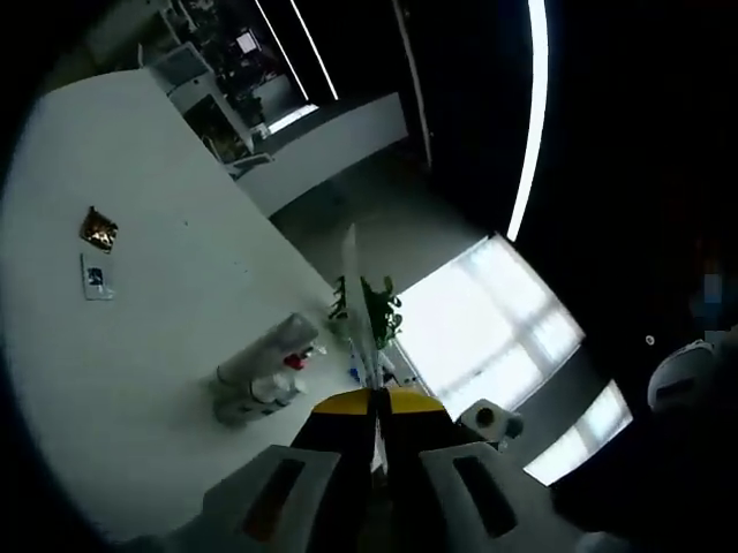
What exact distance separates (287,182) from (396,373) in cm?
265.8

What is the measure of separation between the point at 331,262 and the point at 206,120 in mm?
2434

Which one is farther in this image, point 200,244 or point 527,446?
point 527,446

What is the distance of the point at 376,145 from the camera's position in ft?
10.07

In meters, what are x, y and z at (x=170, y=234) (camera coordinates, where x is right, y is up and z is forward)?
(-0.386, 0.080, 0.339)

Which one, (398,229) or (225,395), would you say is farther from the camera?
(398,229)

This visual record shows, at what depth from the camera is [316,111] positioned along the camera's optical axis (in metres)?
2.80

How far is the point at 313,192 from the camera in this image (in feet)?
12.52

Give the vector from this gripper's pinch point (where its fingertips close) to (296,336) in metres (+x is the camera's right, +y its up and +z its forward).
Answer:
(-0.088, -0.021, 0.149)

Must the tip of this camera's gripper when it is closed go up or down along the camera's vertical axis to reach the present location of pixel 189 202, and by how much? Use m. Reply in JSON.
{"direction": "up", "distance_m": 0.235}

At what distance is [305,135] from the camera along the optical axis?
252.5 cm

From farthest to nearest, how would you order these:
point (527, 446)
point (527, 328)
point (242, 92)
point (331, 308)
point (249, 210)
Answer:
point (242, 92), point (527, 328), point (527, 446), point (331, 308), point (249, 210)

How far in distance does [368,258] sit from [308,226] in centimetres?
115.2

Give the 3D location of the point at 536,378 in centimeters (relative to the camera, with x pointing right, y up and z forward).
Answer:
(170.7, -106.8, 196.8)

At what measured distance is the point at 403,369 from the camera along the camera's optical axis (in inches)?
94.47

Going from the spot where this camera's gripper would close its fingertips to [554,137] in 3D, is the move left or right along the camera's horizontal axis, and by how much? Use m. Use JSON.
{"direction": "right", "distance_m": 1.571}

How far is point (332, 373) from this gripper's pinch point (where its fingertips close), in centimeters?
69.5

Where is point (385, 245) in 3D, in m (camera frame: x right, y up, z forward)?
(0.155, 0.386, 3.082)

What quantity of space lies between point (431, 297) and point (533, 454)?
216.0cm

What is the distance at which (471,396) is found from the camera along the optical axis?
2106 millimetres

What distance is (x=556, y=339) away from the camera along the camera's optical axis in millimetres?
2068

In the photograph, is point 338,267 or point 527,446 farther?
point 338,267

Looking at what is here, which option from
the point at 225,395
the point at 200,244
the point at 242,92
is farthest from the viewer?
the point at 242,92

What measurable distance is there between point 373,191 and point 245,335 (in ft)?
11.23

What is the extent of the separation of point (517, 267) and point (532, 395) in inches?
58.79

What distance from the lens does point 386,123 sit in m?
2.87

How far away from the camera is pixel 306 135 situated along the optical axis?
2.54 meters
